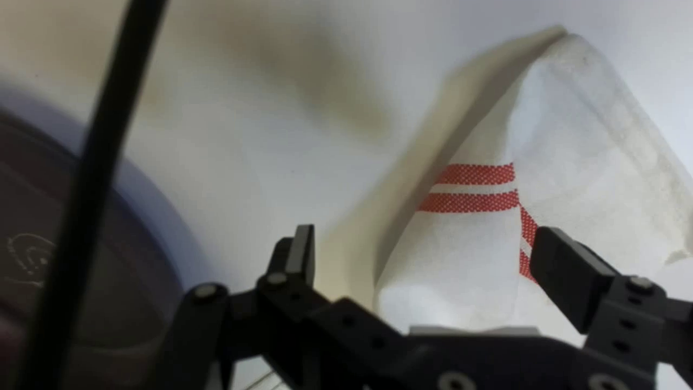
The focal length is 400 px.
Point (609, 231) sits 8.9 inches from the camera.
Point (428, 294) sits 9.1 inches from the camera.
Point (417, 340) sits 3.7 inches from the camera.
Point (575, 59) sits 7.0 inches from the camera.
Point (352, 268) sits 10.6 inches from the camera.
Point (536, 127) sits 7.6 inches from the camera.
